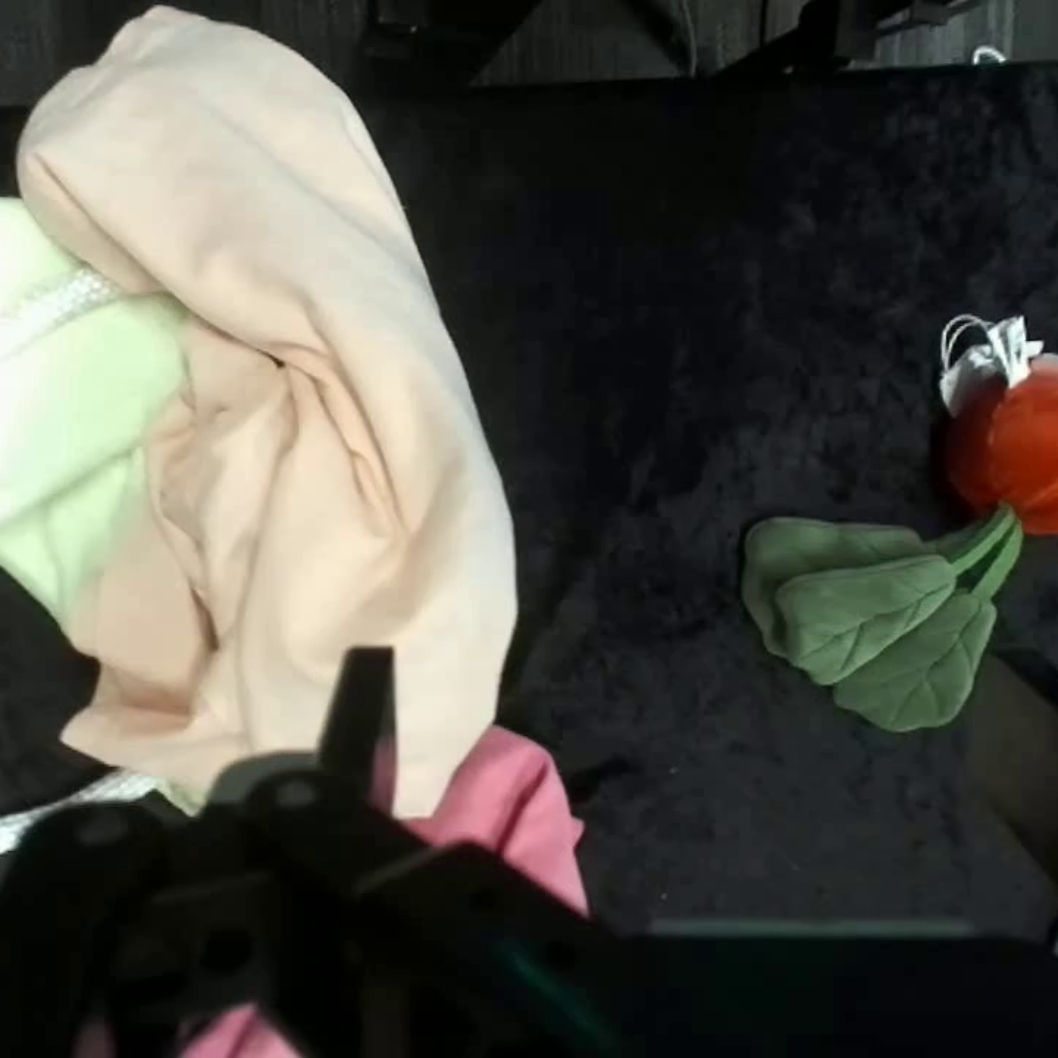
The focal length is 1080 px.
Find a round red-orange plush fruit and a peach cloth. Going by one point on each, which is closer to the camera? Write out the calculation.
Round red-orange plush fruit: pixel (1045, 445), depth ~ 45.0 cm
Peach cloth: pixel (321, 545), depth ~ 35.2 cm
Compare the depths: 35.2 < 45.0
Closer: peach cloth
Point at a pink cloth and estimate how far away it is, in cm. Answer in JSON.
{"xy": [503, 810], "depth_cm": 44.8}
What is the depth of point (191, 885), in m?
0.108
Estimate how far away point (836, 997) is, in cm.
8.7
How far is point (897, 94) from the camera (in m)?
0.474
